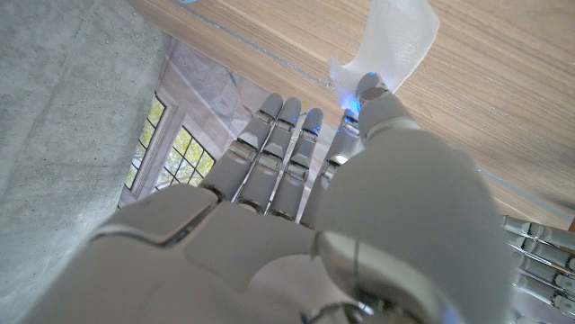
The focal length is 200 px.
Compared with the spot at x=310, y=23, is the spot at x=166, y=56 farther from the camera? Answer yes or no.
Yes.

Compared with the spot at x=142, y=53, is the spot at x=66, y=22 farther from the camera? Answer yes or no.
No.

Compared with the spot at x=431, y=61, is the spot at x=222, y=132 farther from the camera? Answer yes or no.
Yes.

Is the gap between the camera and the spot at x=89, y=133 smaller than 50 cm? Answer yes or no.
No.

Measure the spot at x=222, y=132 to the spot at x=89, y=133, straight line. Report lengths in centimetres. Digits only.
44.5

